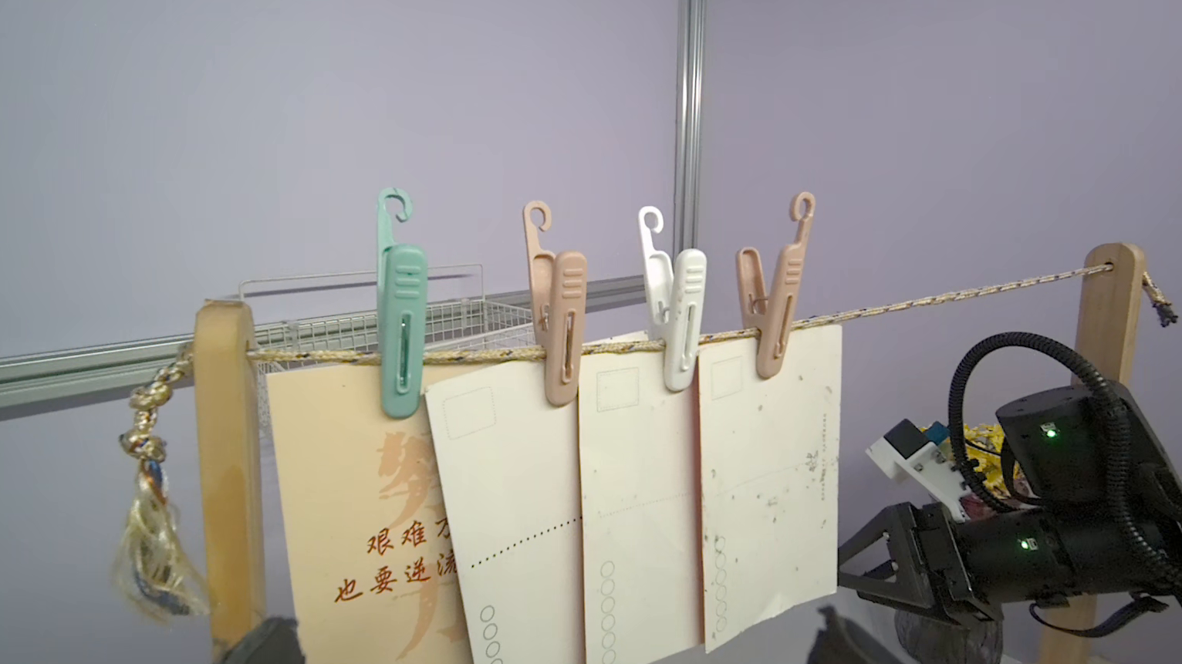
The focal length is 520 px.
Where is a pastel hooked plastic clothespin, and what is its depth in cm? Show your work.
Location: (671, 281)
Endpoints: (646, 300), (704, 295)
Apparent span = sqrt((704 - 646)^2 + (300 - 295)^2) = 58 px
Actual span: about 2.6 cm
Depth = focal length * actual span / apparent span = 520 * 2.6 / 58 = 23.3 cm
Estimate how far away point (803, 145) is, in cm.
76.5
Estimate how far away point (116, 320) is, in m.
0.421
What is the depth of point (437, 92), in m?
0.572
